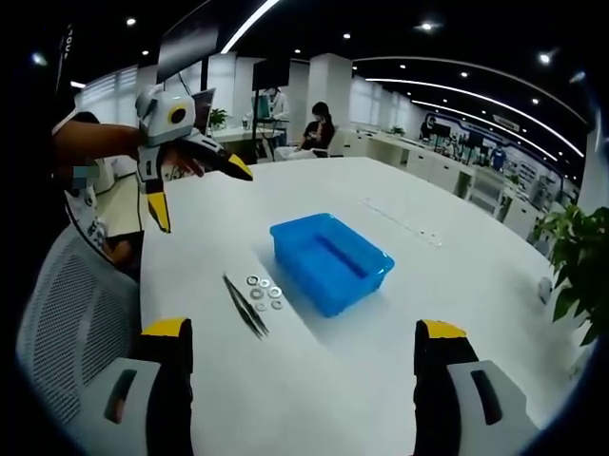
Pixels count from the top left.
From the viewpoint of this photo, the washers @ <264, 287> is 0.28 m away.
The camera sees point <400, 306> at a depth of 0.26 m.
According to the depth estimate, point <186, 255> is 0.32 m from the camera.
